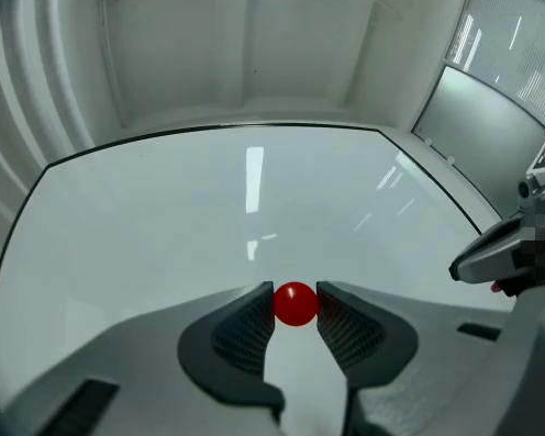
<question>When you look at this photo, can you tell me which of the two, the spot at pixel 345,219 or the red magnet near 296,304, is positioned farther away from the camera that took it?</question>
<answer>The farther one is the spot at pixel 345,219.</answer>
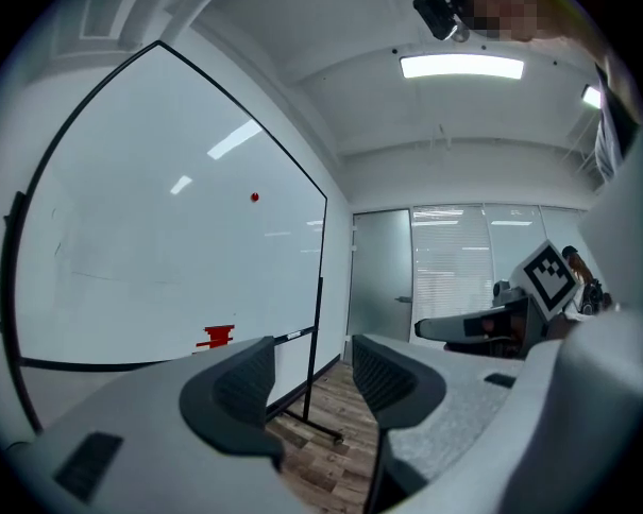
<question>When you look at this photo, can you tell me which of the two, the whiteboard near 168,246 or the spot at pixel 256,123, is positioned farther away from the camera that took it?</question>
<answer>The farther one is the spot at pixel 256,123.</answer>
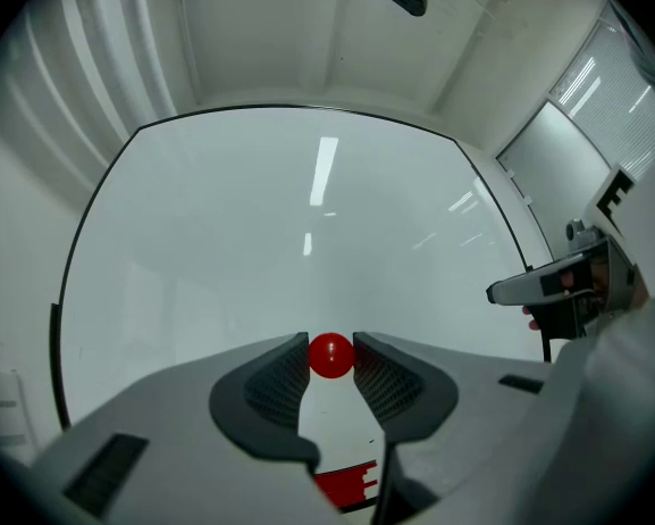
<question>When you look at this photo, can you tell me which of the two, the spot at pixel 259,276 or the spot at pixel 270,211, is positioned farther away from the camera that took it?</question>
<answer>The farther one is the spot at pixel 270,211.</answer>
